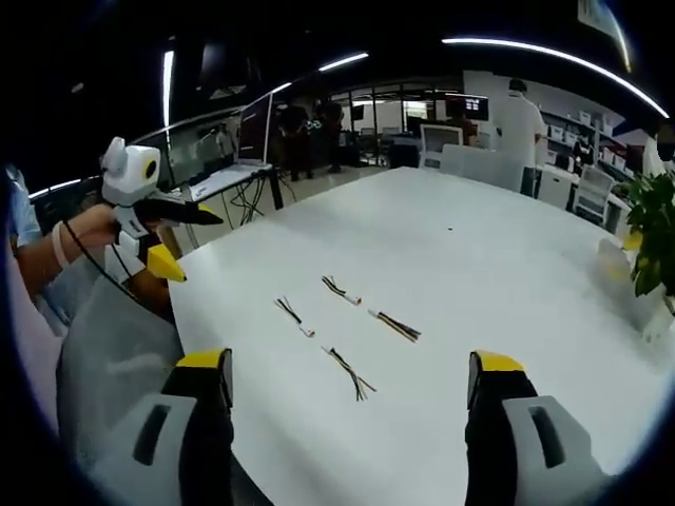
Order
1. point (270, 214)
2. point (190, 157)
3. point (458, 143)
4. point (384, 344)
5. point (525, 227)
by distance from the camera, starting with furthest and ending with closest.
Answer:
point (190, 157) → point (458, 143) → point (270, 214) → point (525, 227) → point (384, 344)

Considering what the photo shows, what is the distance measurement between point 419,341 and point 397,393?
0.080 meters

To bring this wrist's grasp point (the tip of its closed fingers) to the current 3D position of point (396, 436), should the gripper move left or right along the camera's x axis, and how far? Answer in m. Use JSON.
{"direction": "right", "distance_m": 0.040}

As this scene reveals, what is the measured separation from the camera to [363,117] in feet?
13.106

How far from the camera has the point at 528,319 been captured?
0.249 metres

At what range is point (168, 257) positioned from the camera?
7.57 inches

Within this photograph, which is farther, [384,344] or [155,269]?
[384,344]

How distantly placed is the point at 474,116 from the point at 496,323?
11.241ft

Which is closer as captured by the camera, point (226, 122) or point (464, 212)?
point (464, 212)

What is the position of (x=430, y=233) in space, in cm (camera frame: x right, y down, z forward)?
(20.3, -5.4, 49.4)

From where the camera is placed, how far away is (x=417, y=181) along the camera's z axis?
2.901 ft

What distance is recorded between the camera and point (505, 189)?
2.659 feet

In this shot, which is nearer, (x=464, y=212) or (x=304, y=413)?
(x=304, y=413)

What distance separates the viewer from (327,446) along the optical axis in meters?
0.162

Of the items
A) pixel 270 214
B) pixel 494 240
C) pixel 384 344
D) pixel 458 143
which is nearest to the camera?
pixel 384 344

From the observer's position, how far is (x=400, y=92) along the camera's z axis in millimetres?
3426

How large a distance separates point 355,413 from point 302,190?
10.947 ft

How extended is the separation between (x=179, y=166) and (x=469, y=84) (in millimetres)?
5623

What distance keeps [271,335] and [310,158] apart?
4.343 meters

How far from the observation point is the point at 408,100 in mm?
3430

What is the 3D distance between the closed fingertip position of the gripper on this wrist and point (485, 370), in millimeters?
74

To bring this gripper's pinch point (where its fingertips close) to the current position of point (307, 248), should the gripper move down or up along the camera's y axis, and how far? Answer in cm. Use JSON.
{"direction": "up", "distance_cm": 7.3}

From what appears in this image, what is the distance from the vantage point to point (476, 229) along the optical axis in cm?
49.6

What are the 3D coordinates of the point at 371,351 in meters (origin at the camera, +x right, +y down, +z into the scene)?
(0.034, 0.120, 0.260)

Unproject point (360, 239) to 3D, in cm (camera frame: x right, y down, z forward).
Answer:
(3.5, -3.7, 49.5)

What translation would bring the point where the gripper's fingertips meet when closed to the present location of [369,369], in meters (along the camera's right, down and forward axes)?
(0.019, 0.079, 0.111)

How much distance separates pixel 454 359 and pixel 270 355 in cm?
23.5
